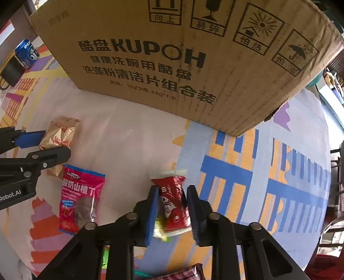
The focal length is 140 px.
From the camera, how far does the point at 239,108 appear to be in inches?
3.76

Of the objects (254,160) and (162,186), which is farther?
(254,160)

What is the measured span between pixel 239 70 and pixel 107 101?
0.152 m

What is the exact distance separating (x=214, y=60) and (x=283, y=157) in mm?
157

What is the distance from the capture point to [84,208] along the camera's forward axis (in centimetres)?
10.5

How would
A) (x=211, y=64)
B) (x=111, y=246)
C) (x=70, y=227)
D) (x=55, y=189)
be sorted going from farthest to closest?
(x=55, y=189) → (x=70, y=227) → (x=211, y=64) → (x=111, y=246)

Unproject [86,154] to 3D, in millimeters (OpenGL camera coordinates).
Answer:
(-98, -14, -139)

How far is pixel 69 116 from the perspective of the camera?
6.08 inches

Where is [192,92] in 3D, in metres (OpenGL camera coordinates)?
(0.015, 0.037, -0.102)

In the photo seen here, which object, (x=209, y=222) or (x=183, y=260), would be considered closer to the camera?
(x=209, y=222)

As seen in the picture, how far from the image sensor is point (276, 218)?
4.57 inches

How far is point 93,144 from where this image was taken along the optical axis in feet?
0.466

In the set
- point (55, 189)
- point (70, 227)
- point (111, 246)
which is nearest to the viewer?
point (111, 246)

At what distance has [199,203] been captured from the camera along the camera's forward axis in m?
0.087

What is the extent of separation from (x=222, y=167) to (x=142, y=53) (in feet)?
0.414

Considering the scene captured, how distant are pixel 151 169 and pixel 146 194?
25 mm

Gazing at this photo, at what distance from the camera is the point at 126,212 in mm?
120

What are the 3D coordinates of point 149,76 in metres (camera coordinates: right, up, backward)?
(-0.017, 0.050, -0.101)

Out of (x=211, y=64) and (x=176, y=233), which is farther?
(x=176, y=233)

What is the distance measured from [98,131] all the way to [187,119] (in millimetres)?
103

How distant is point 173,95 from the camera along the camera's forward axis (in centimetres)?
11.6

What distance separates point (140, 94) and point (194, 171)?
0.308ft

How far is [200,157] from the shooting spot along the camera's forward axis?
14.0 centimetres
